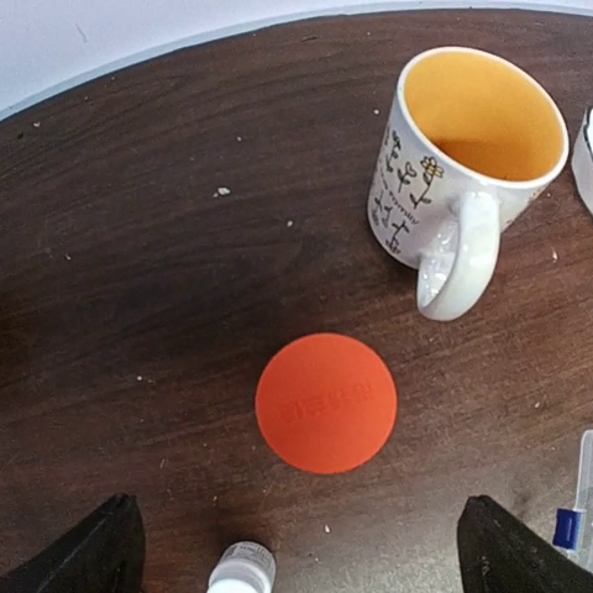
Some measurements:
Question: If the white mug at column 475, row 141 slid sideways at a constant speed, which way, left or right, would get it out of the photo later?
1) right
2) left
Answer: 2

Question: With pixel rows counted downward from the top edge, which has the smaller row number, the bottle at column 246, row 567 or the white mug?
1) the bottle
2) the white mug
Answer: 2

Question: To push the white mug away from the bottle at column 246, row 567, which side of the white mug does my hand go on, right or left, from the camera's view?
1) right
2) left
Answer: 2

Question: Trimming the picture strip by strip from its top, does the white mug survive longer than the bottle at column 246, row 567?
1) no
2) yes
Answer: 1

